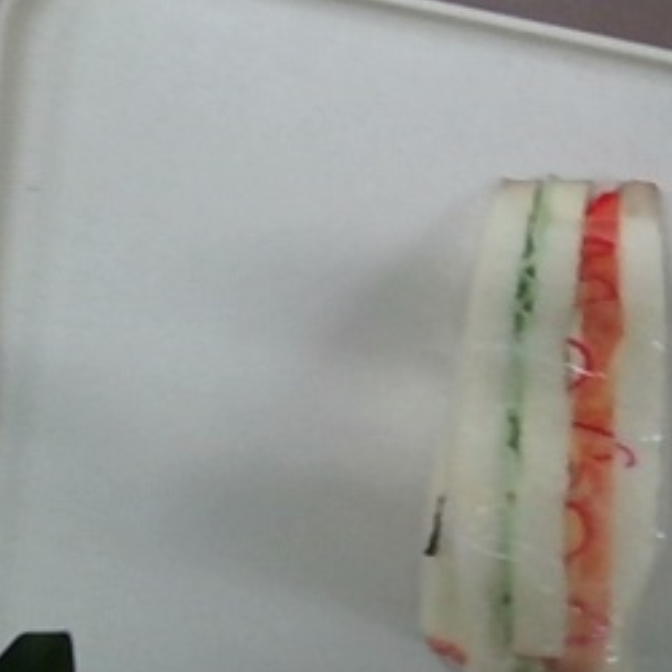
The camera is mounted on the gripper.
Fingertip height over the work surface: 15.8 cm.
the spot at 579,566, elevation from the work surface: 7.1 cm.
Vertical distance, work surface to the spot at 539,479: 6.6 cm.
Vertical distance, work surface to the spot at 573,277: 3.9 cm.
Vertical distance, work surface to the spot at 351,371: 0.0 cm.
